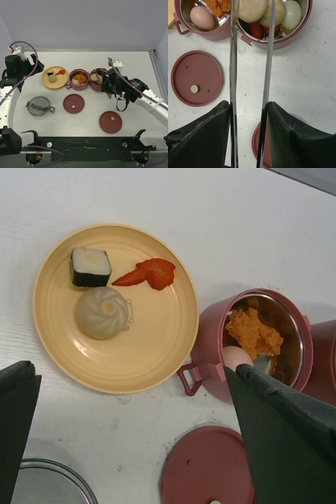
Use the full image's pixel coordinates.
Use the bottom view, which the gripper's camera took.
How far should I advance the hand so its fingertips are level with the dumpling at (102, 312)? (Unit: inches) Use a full sentence. The along-axis distance from the fingertips to the dumpling at (102, 312) works out to 6.4 inches.
Should the TCP slide left or right to align with the yellow plate at (160, 335)? Use a full sentence. In the photo, the yellow plate at (160, 335) is found to the right of the gripper.
gripper has to go left to reach the dumpling at (102, 312)? True or false? True.
How much does the wrist need to advance for the fingertips to be even with the yellow plate at (160, 335)? (Unit: inches) Use a full sentence. The axial distance from the jaws to the yellow plate at (160, 335) is 7.2 inches.
